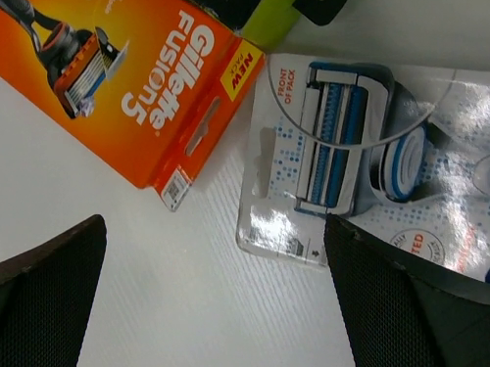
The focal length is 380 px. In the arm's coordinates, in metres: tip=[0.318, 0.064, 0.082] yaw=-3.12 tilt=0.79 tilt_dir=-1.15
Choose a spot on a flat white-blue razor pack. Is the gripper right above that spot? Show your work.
Flat white-blue razor pack: at (367, 161)
Where the gripper would land: (252, 196)
Gap right in the picture ≈ 0.055 m
Gap up in the picture ≈ 0.021 m
Picture right, in the arm's axes = (cos(yaw), sin(yaw)) = (cos(-3.12), sin(-3.12)) = (-1.000, -0.022)
Picture up, in the arm's axes = (-sin(yaw), cos(yaw)) = (0.022, -1.000)
Move = gap right · picture right + gap up · picture up = 0.055 · (-1.000, -0.022) + 0.021 · (0.022, -1.000) = (-0.055, -0.022) m
New position = tip + move = (0.318, 0.064) + (-0.055, -0.022) = (0.263, 0.042) m
Length of the move = √((-0.055)² + (-0.022)²) = 0.059 m
Lined up (within 0.02 m)? 0.059 ≥ 0.02, so no
